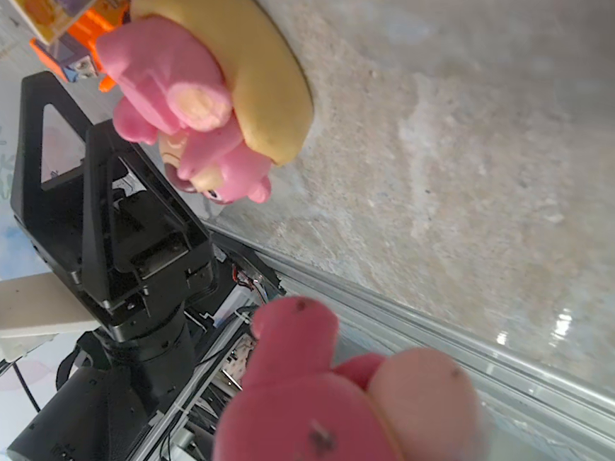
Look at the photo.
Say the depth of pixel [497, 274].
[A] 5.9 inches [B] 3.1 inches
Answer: A
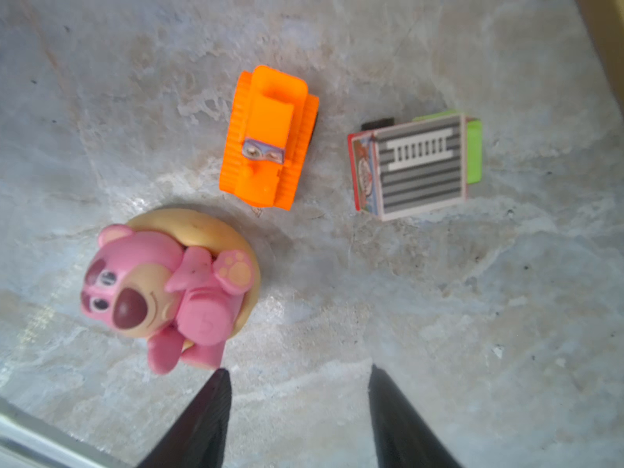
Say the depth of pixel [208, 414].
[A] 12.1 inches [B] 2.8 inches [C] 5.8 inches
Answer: B
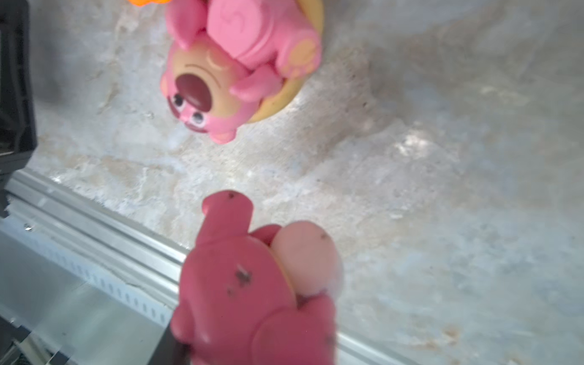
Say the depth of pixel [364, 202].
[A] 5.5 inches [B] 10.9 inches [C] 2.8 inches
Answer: A
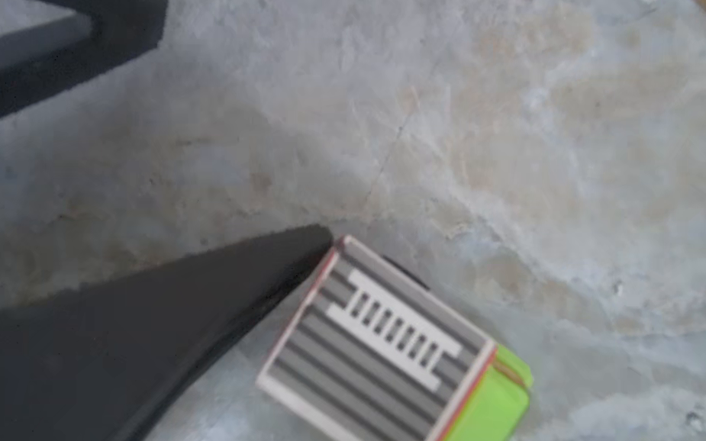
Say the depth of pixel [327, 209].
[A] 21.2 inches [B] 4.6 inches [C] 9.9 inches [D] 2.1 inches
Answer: B
